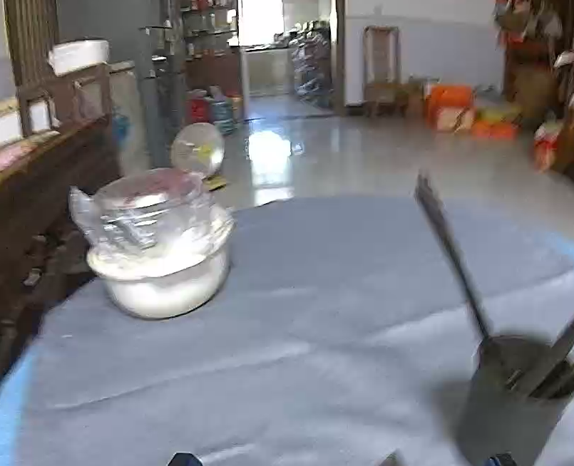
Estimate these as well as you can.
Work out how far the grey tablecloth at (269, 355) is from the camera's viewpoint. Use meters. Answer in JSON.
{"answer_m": 0.436}
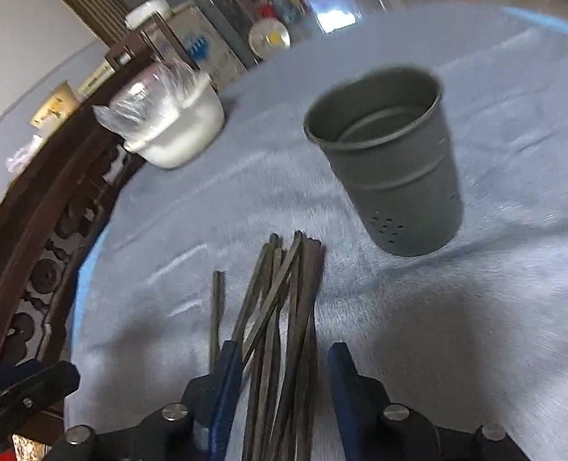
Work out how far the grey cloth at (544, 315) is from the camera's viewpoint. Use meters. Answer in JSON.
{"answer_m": 0.132}
